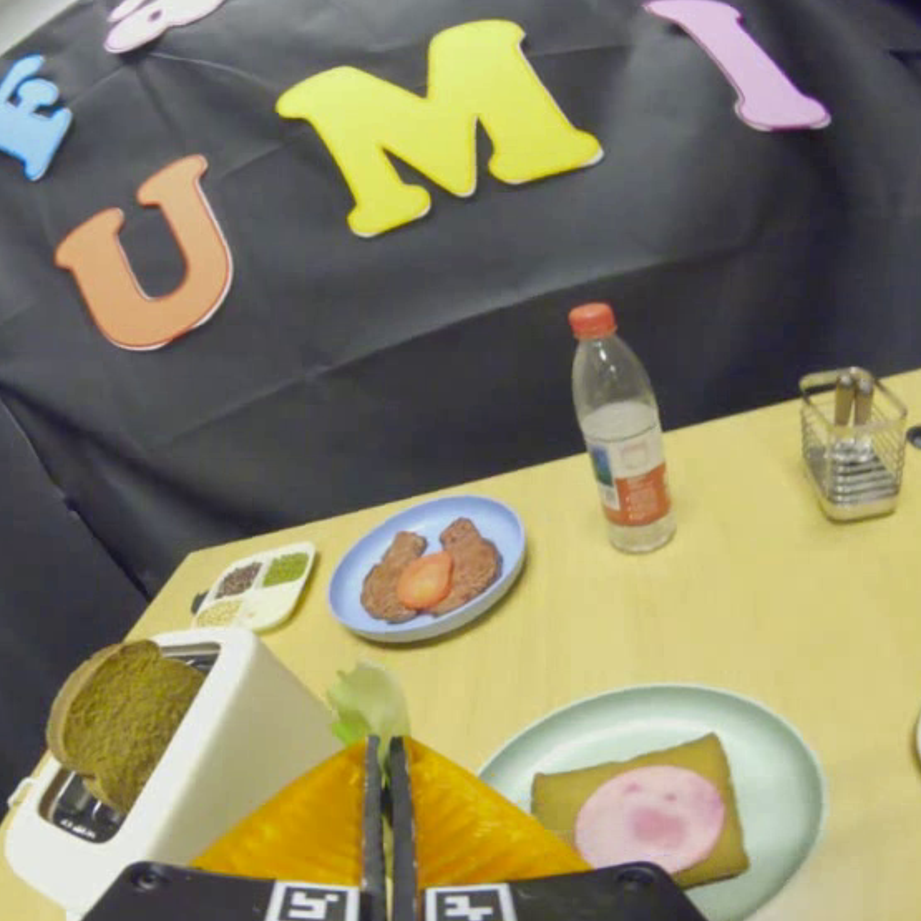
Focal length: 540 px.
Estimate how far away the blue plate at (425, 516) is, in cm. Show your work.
True span ≈ 21.4 cm
Edges: (335, 617), (522, 523)
Span in pixels = sqrt((522 - 335)^2 + (617 - 523)^2) = 209 px
Distance from the camera = focal length * true span / span in pixels = 540 * 21.4 / 209 = 55.3 cm
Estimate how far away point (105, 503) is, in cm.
92.0
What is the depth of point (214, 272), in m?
0.689
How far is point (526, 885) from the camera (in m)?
0.063
